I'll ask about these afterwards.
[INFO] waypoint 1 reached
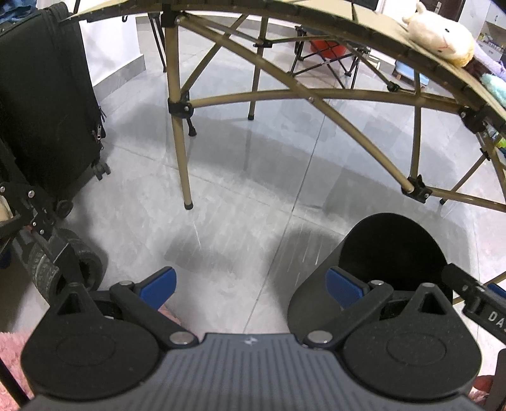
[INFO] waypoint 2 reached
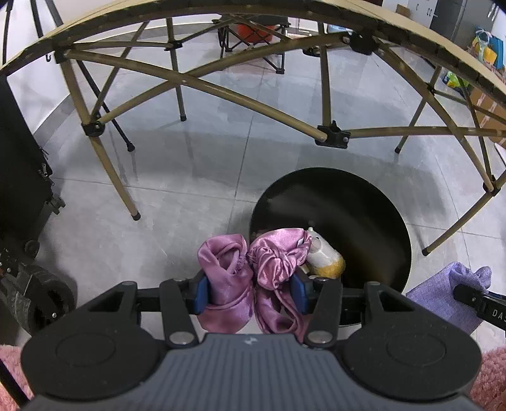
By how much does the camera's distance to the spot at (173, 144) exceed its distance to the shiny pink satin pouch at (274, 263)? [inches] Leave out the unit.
23.4
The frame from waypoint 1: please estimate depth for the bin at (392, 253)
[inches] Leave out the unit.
14.2
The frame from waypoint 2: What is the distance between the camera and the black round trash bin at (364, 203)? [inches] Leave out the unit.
12.9
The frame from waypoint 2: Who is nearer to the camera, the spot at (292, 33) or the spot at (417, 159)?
spot at (417, 159)
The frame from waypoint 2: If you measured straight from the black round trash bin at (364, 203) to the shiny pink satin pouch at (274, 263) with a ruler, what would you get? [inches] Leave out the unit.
10.2
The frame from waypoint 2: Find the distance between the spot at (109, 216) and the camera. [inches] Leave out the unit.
22.4
